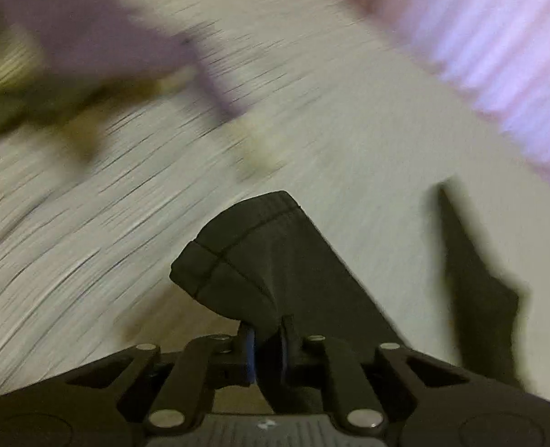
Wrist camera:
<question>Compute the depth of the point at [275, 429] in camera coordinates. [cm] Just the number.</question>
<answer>5.8</answer>
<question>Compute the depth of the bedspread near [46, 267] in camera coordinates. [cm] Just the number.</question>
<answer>23.4</answer>
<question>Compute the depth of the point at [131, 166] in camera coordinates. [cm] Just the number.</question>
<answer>31.8</answer>
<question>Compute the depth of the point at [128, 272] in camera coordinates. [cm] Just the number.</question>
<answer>27.3</answer>
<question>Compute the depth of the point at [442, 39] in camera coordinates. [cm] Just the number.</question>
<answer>130.3</answer>
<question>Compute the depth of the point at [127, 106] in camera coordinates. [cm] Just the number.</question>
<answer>33.7</answer>
